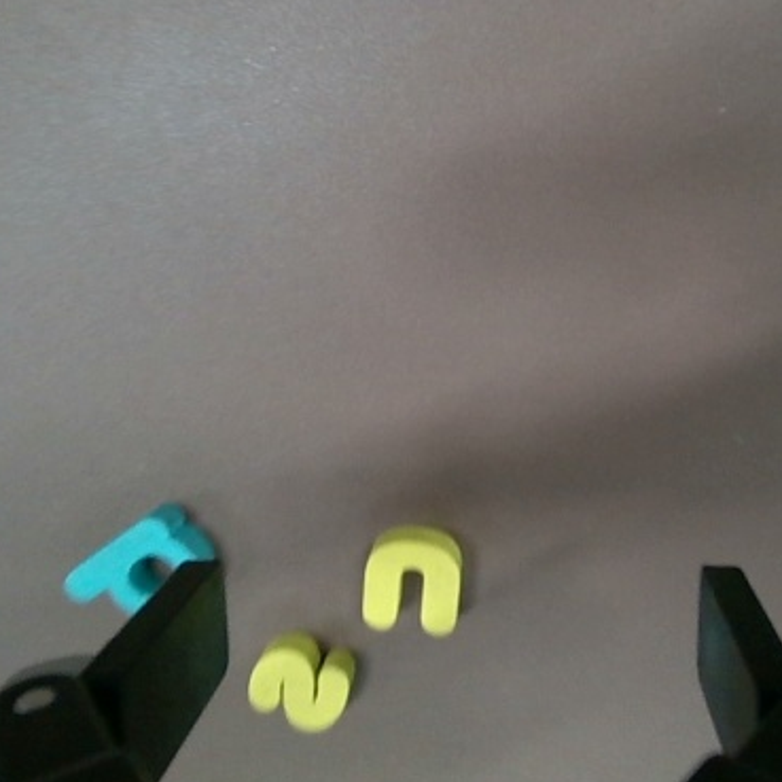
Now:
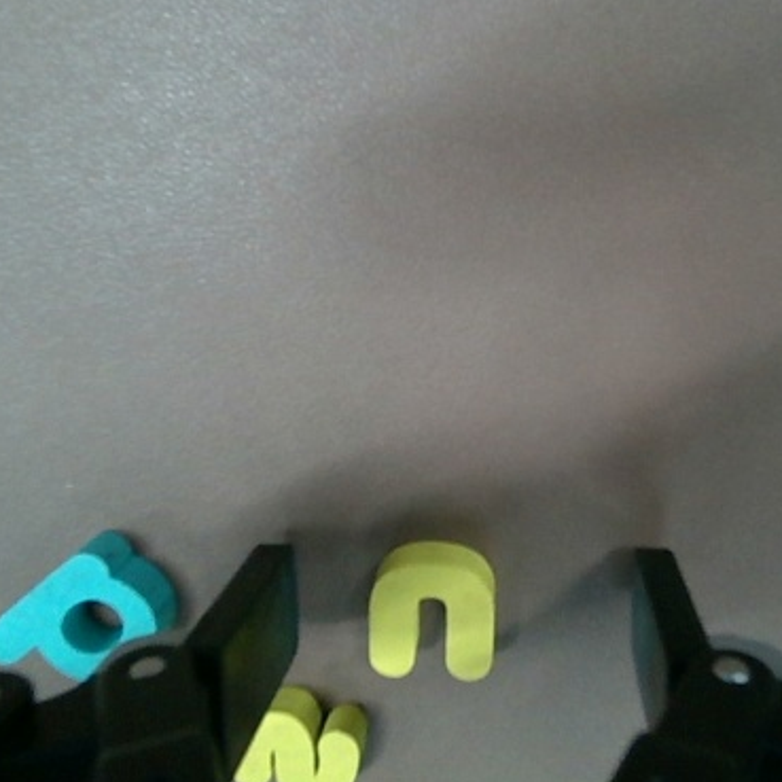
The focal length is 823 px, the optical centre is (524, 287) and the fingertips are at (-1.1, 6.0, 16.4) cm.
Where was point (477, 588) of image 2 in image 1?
[448, 564]
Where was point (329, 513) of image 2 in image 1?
[340, 496]
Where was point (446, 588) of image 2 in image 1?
[424, 562]
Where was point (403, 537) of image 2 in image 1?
[395, 518]
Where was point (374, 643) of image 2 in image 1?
[366, 602]
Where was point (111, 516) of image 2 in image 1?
[171, 492]
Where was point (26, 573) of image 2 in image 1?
[104, 531]
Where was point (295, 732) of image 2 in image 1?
[300, 666]
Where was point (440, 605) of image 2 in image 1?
[419, 575]
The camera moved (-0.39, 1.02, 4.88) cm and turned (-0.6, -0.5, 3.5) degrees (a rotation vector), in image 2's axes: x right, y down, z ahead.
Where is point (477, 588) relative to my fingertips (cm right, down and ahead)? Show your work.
Same point in image 1: (448, 564)
Lens distortion: small
Corrected for the turn = (448, 564) rotated by (0.6, 0.5, -3.5) degrees = (472, 558)
Disparity in y = 558 - 588 = -30 px
Pixels from centre = 558 - 287 = 271 px
Depth = (focal length · move down - pixels from centre · move ahead) / disparity = (823 · 1.02 - 271 · 4.88) / (-30) = (839.46 - 1322.48) / (-30) = -483.02 / (-30) = 16.1 cm
Right of the camera = (x - centre x) · depth / focal length = (477 - 524) · 16.1 / 823 = -0.9 cm
Down from the camera = (y - centre y) · depth / focal length = (588 - 287) · 16.1 / 823 = 5.9 cm
From the fingertips = (right, down, depth) - fingertips = (-0.9, 5.9, 16.1) - (-1.1, 6.0, 16.4) = (0.2, -0.1, -0.3) cm
Between the fingers? yes
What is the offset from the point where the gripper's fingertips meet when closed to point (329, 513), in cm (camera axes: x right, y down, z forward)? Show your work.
Same point in image 1: (340, 496)
Lens distortion: small
Corrected for the turn = (340, 496) rotated by (0.6, 0.5, -3.5) degrees = (361, 497)
Disparity in x = 361 - 329 = 32 px
Pixels from centre = 361 - 524 = -163 px
Depth = (focal length · move right - pixels from centre · move ahead) / disparity = (823 · (-0.39) - (-163) · 4.88) / 32 = (-320.97 - (-795.44)) / 32 = 474.47 / 32 = 14.8 cm
Right of the camera = (x - centre x) · depth / focal length = (329 - 524) · 14.8 / 823 = -3.5 cm
Down from the camera = (y - centre y) · depth / focal length = (513 - 287) · 14.8 / 823 = 4.1 cm
From the fingertips = (right, down, depth) - fingertips = (-3.5, 4.1, 14.8) - (-1.1, 6.0, 16.4) = (-2.4, -1.9, -1.6) cm
Between the fingers? no
